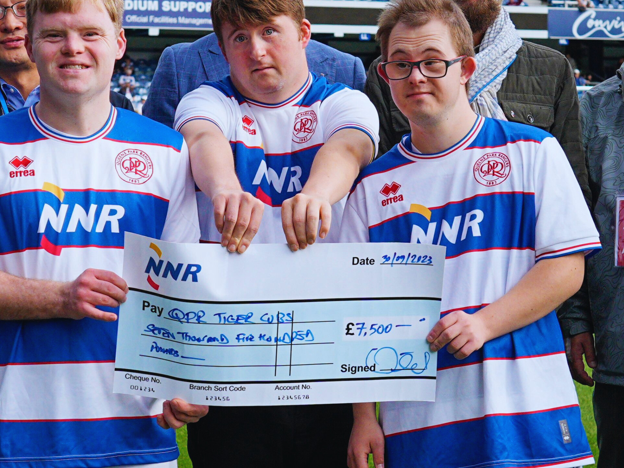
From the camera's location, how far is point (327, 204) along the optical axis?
3.09 metres

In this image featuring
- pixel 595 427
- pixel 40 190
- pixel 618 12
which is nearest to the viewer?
pixel 40 190

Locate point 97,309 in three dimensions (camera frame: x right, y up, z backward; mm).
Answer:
(-507, -178, -2960)

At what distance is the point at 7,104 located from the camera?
395 cm

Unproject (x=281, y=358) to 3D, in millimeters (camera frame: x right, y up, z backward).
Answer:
(-76, -301, -3043)

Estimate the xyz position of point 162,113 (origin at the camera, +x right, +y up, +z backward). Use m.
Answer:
(-0.47, 0.38, -4.00)

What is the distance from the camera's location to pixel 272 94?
11.1 feet

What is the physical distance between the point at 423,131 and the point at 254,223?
0.55 metres

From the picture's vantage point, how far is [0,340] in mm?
3050

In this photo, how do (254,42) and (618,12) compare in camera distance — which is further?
(618,12)

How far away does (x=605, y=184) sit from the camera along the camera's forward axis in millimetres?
4029

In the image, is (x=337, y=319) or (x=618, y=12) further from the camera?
(x=618, y=12)

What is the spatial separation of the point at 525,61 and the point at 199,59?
1013 millimetres

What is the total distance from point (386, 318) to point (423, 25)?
734mm

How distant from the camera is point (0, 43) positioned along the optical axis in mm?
3914

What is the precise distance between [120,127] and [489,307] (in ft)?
3.34

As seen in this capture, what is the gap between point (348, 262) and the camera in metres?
3.07

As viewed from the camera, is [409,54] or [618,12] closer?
[409,54]

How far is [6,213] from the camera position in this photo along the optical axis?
306 centimetres

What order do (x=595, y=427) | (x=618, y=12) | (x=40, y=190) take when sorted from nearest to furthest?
(x=40, y=190), (x=595, y=427), (x=618, y=12)

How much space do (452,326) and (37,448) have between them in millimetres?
1040

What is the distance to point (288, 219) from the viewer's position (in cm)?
305

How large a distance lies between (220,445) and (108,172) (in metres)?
0.81
